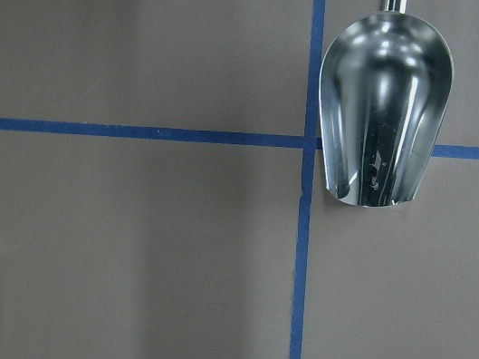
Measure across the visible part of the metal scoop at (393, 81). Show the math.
Physical span ≈ 9.6 cm
Edges: (321, 72), (450, 89)
Apparent span = √((450 − 321)² + (89 − 72)²) = 130 px
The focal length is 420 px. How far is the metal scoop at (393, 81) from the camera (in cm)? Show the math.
Depth = focal length × physical span / apparent span = 420 × 9.6 / 130 = 31.0 cm
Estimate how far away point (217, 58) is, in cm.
35.0
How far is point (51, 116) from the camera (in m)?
0.35
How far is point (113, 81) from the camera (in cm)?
35.1
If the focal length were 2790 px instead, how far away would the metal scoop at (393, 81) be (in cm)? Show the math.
Depth = focal length × physical span / apparent span = 2790 × 9.6 / 130 = 206.0 cm
